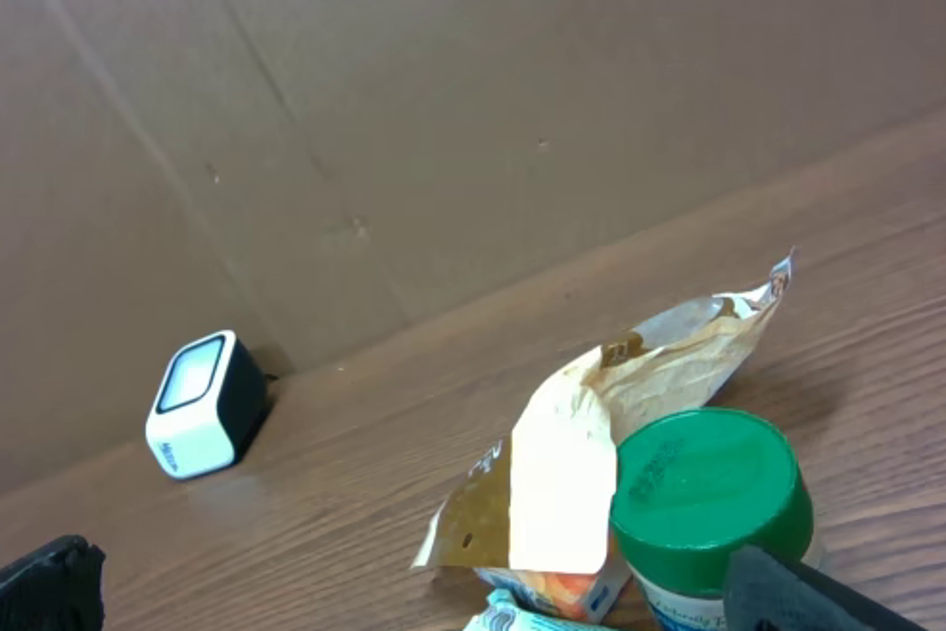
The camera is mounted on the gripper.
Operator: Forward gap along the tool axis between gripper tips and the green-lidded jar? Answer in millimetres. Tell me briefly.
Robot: 90mm from the fingertips.
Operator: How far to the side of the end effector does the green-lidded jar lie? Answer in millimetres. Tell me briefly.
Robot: 91mm to the right, roughly.
